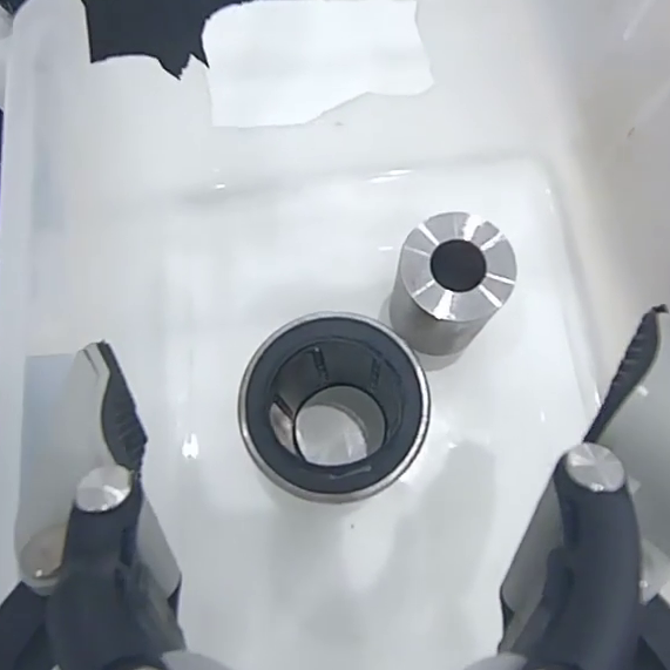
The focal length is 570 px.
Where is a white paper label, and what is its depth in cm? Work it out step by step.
Position in the image: (318, 59)
Opposite edges: (207, 71), (424, 45)
Apparent span = sqrt((424 - 207)**2 + (71 - 45)**2) = 219 px
Physical span ~ 7.1 cm
Distance from the camera = focal length * physical span / apparent span = 570 * 7.1 / 219 = 18.5 cm
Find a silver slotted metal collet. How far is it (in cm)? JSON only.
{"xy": [458, 285], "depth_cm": 18.3}
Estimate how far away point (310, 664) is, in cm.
19.6
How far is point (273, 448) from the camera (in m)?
0.15
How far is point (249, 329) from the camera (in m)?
0.23
